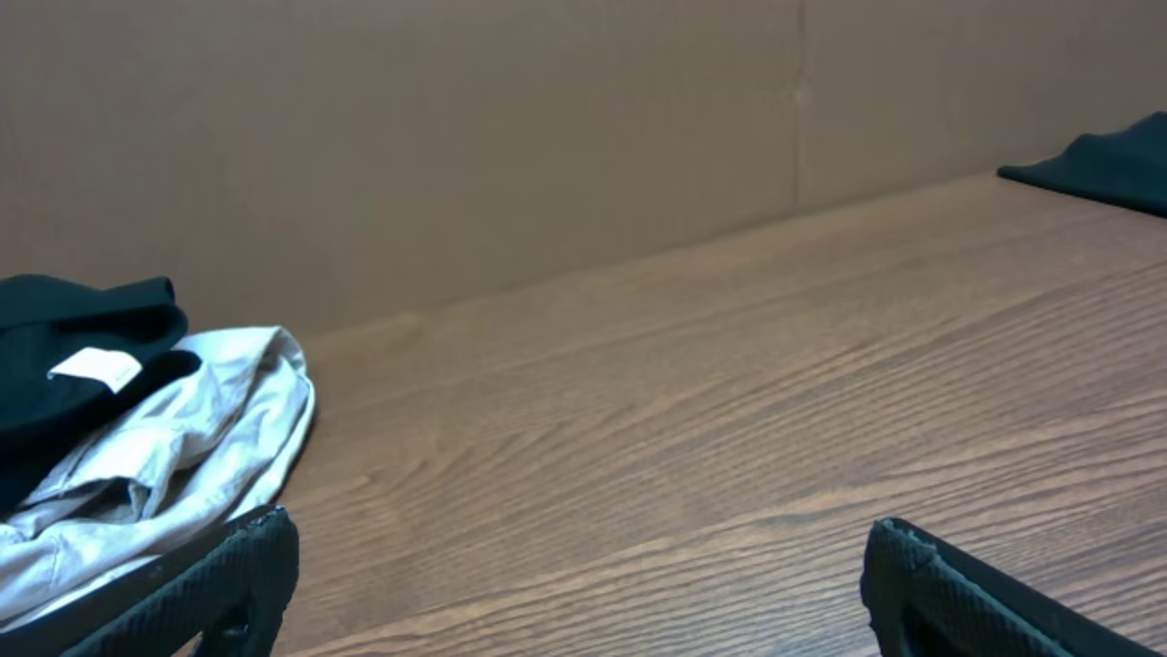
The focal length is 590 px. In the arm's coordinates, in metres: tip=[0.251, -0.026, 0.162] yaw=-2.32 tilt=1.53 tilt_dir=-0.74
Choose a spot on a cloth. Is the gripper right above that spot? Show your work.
Cloth: at (192, 457)
Spot straight below the gripper: below the picture
Offset right in the picture ≈ -0.260 m
Offset up in the picture ≈ 0.206 m
Picture right, in the arm's axes = (cos(yaw), sin(yaw)) = (cos(-2.32), sin(-2.32)) = (-0.681, -0.732)
Picture up, in the arm's axes = (-sin(yaw), cos(yaw)) = (0.732, -0.681)
Move = offset right × picture right + offset up × picture up = -0.260 × (-0.681, -0.732) + 0.206 × (0.732, -0.681) = (0.328, 0.050) m
Target = tip + move = (0.251, -0.026) + (0.328, 0.050) = (0.579, 0.024) m
Distance to move = √(0.328² + 0.050²) = 0.332 m
Lined up (within 0.02 m)? 0.332 ≥ 0.02, so no
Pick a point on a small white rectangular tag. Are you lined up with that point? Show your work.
Small white rectangular tag: at (103, 365)
Spot straight below the gripper: below the picture
Offset right in the picture ≈ -0.278 m
Offset up in the picture ≈ 0.205 m
Picture right, in the arm's axes = (cos(yaw), sin(yaw)) = (cos(-2.32), sin(-2.32)) = (-0.681, -0.732)
Picture up, in the arm's axes = (-sin(yaw), cos(yaw)) = (0.732, -0.681)
Move = offset right × picture right + offset up × picture up = -0.278 × (-0.681, -0.732) + 0.205 × (0.732, -0.681) = (0.339, 0.064) m
Target = tip + move = (0.251, -0.026) + (0.339, 0.064) = (0.590, 0.038) m
Distance to move = √(0.339² + 0.064²) = 0.345 m
Lined up (within 0.02 m)? 0.345 ≥ 0.02, so no
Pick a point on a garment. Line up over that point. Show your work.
Garment: at (62, 318)
Spot straight below the gripper: below the picture
Offset right in the picture ≈ -0.346 m
Offset up in the picture ≈ 0.262 m
Picture right, in the arm's axes = (cos(yaw), sin(yaw)) = (cos(-2.32), sin(-2.32)) = (-0.681, -0.732)
Picture up, in the arm's axes = (-sin(yaw), cos(yaw)) = (0.732, -0.681)
Move = offset right × picture right + offset up × picture up = -0.346 × (-0.681, -0.732) + 0.262 × (0.732, -0.681) = (0.427, 0.075) m
Target = tip + move = (0.251, -0.026) + (0.427, 0.075) = (0.678, 0.049) m
Distance to move = √(0.427² + 0.075²) = 0.434 m
Lined up before the move (within 0.02 m)? 0.434 ≥ 0.02, so no
